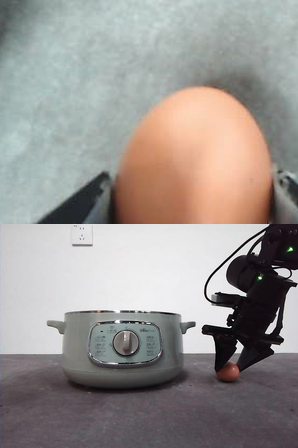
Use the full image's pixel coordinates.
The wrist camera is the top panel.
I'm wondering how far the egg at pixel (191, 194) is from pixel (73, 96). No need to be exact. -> About 7 centimetres.
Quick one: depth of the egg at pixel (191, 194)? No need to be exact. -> About 11 centimetres.
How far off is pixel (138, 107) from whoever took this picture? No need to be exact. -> About 16 centimetres.
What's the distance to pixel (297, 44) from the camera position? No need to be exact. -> About 15 centimetres.
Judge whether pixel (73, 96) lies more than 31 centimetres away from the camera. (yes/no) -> No.
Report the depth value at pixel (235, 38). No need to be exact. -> About 16 centimetres.
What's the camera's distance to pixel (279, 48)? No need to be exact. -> About 15 centimetres.
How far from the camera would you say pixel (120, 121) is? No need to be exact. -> About 16 centimetres.
